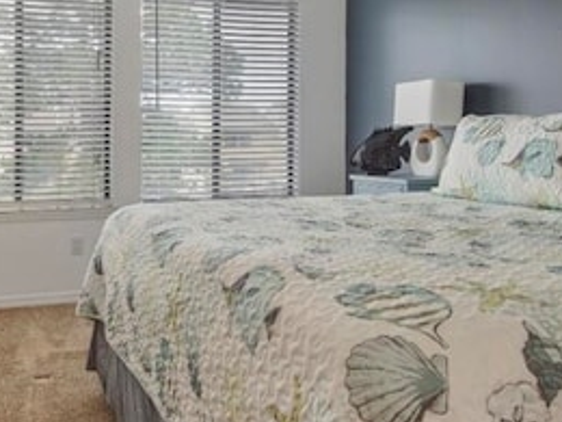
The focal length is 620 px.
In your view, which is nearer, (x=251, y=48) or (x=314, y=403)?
(x=314, y=403)

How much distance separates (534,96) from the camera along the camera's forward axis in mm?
3131

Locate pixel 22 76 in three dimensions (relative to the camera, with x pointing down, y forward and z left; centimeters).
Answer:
(-83, 363, 160)

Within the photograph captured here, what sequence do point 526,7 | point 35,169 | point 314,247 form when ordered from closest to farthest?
point 314,247, point 526,7, point 35,169

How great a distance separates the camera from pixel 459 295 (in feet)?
3.40

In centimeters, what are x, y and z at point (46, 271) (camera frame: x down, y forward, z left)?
(38, 379, 149)

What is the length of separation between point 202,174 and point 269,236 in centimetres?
271

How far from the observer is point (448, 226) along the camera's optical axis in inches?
75.0

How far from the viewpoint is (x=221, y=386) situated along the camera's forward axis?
1195mm

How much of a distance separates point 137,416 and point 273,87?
9.77ft

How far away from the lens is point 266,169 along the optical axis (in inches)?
176

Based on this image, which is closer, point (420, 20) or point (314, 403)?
point (314, 403)

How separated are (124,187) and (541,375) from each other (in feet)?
11.1

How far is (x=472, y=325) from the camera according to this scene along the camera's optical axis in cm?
92

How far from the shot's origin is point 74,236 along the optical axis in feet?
12.7

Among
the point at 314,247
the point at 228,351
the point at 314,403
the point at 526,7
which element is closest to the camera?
the point at 314,403

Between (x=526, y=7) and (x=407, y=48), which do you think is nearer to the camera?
(x=526, y=7)

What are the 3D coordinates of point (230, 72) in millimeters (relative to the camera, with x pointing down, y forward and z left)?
(-960, 4269, 365)

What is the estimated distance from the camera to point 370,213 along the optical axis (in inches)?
85.9

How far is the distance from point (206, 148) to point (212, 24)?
33.2 inches

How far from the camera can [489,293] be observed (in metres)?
1.06

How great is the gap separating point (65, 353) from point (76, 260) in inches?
41.3

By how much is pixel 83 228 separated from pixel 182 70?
4.08ft
